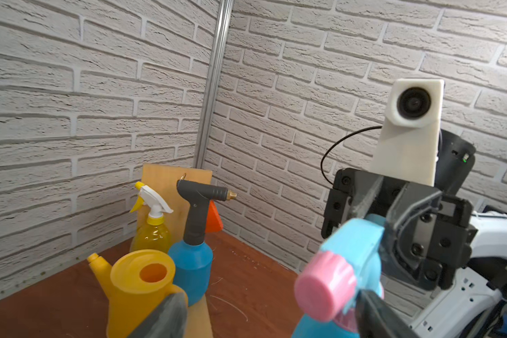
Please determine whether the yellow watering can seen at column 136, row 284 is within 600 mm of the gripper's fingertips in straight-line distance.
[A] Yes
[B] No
[A] Yes
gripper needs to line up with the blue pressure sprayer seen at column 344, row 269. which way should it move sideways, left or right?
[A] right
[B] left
[A] right
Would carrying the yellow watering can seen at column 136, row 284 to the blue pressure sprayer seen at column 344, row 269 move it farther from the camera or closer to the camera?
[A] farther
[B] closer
[B] closer
